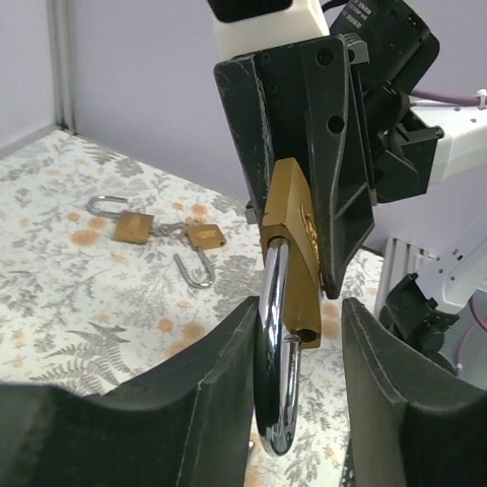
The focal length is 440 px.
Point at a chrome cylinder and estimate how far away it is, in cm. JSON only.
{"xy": [275, 359], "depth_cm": 12.8}
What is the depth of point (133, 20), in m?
0.78
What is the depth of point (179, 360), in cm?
9.0
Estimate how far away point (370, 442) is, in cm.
8.3
